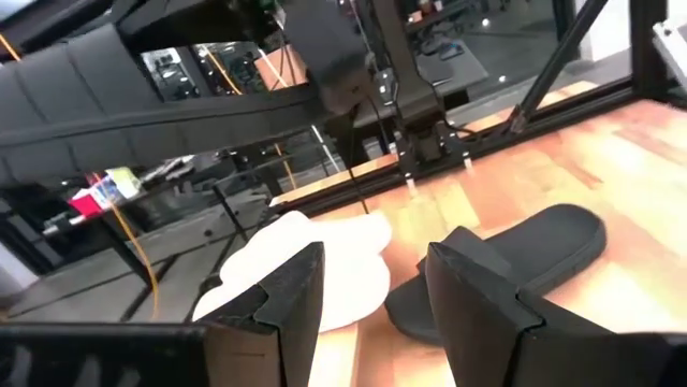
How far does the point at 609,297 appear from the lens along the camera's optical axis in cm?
31.4

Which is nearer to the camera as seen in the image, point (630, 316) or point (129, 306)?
point (630, 316)

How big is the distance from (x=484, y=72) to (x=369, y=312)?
73.0cm

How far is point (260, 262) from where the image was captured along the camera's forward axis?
40.4 centimetres

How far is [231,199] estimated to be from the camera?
3.31 metres

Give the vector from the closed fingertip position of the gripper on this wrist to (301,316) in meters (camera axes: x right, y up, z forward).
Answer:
(-0.019, -0.005, -0.039)

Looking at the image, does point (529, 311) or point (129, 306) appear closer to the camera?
point (529, 311)

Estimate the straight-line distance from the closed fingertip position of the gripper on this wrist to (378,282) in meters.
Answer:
0.25

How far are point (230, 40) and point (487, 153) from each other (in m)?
0.54

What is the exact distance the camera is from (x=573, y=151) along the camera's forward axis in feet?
1.74

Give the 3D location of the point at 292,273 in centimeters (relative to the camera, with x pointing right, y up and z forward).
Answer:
(-1.3, -1.8, 8.0)

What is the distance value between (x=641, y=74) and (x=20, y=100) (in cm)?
75.5

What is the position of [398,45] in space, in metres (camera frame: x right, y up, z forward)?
(0.081, 0.233, 0.534)

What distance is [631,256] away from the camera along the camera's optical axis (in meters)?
0.34

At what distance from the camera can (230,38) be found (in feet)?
0.64

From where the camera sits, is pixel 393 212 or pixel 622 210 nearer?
pixel 622 210

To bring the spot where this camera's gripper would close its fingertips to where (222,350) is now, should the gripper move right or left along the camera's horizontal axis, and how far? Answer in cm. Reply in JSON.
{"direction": "left", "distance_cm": 2.3}

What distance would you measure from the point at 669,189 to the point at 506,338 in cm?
47.1

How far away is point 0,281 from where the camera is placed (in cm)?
339.0

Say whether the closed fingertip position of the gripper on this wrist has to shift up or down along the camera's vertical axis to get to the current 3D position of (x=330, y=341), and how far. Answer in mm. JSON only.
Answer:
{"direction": "down", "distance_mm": 124}

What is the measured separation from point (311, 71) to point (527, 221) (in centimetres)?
32.8

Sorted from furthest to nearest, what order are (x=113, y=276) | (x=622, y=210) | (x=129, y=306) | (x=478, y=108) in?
(x=113, y=276) > (x=129, y=306) > (x=478, y=108) > (x=622, y=210)

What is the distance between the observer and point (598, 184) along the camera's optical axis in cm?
44.5

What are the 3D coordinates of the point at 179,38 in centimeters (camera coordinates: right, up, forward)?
(-8.8, 8.4, 18.1)

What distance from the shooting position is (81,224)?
83.40 inches

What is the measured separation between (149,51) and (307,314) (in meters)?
0.17

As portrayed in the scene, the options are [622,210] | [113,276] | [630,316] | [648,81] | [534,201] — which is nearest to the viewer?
[630,316]
